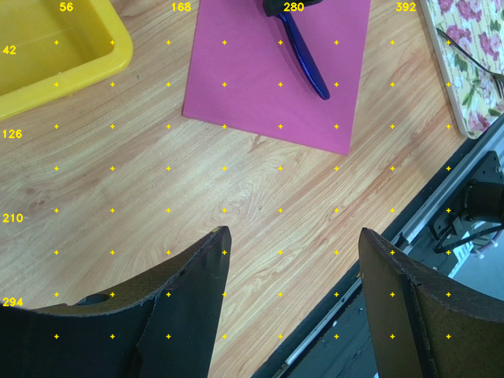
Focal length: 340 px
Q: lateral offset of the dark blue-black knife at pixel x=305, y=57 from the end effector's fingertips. right 0.9 centimetres
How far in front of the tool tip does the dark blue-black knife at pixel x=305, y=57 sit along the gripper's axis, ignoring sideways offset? 26.5 centimetres
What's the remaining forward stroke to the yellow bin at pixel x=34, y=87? 9.8 centimetres
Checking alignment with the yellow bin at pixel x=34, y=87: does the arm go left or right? left
